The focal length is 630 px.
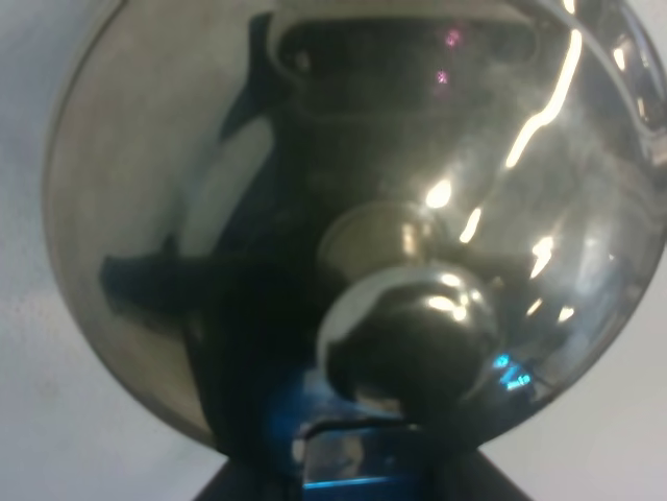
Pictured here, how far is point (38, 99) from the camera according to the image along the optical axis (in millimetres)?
167

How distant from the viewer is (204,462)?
0.23 m

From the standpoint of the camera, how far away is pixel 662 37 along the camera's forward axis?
17.2 cm

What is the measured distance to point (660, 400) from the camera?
9.30 inches

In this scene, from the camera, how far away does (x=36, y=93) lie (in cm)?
16.7

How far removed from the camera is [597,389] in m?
0.23

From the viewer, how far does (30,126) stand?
0.559 ft

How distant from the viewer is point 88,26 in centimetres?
16.0

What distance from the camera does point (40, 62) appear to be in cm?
16.4
